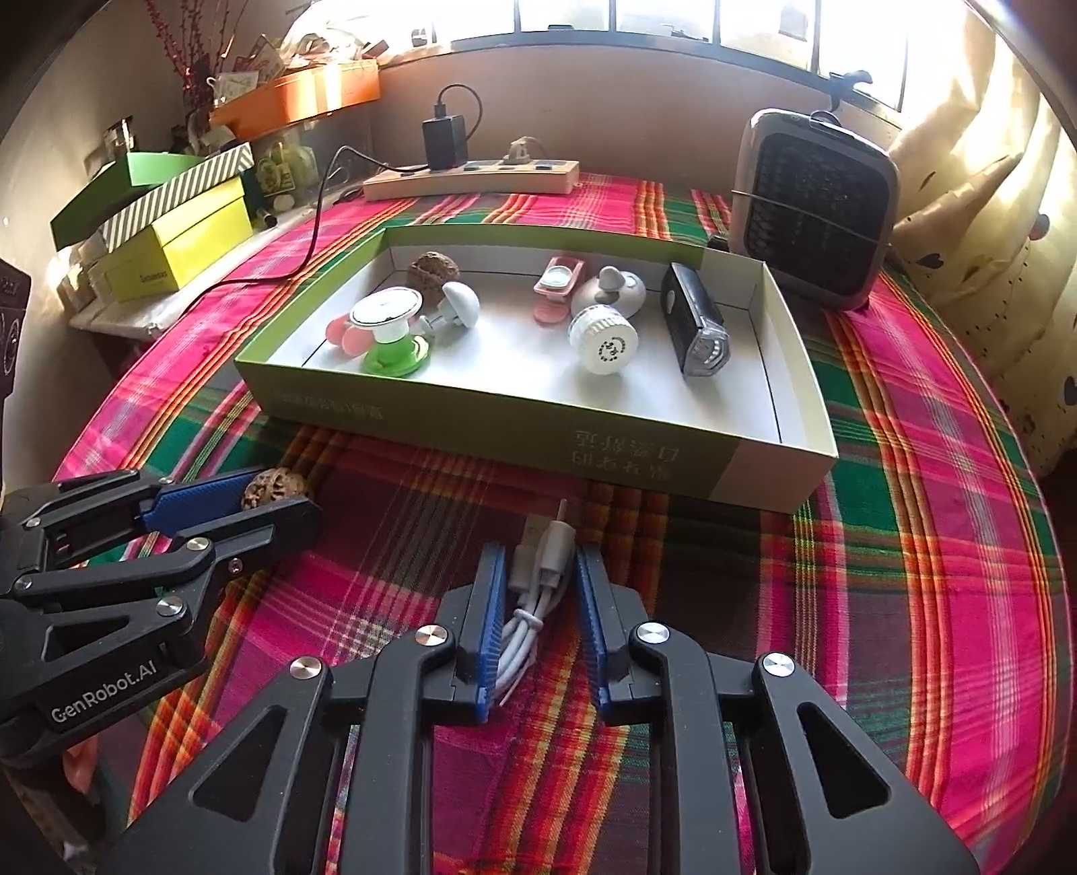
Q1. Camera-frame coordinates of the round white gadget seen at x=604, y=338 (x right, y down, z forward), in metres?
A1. (0.028, -0.047, 0.165)

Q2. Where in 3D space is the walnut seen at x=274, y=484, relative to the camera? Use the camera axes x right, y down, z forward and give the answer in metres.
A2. (-0.091, 0.011, 0.125)

